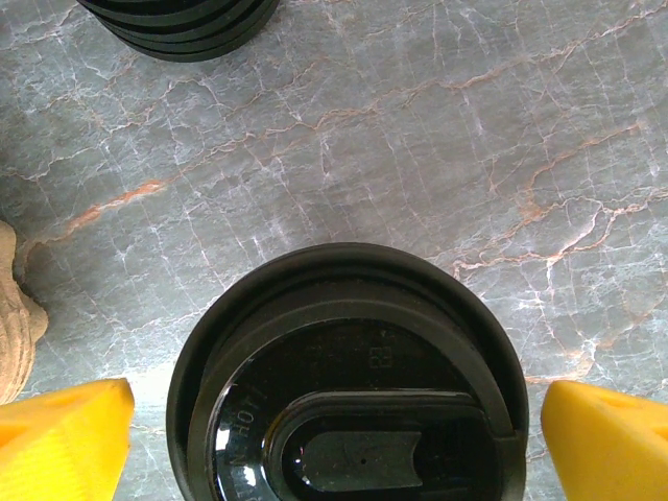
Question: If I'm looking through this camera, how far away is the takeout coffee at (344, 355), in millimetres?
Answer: It's roughly 84 millimetres from the lens.

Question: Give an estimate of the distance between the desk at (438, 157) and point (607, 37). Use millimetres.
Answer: About 101 millimetres apart.

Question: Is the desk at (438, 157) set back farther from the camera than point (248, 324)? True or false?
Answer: True

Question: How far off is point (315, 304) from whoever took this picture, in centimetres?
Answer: About 8.4 centimetres.

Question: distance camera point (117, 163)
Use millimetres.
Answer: Approximately 200 millimetres.

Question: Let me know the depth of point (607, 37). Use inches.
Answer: Maybe 7.8 inches.

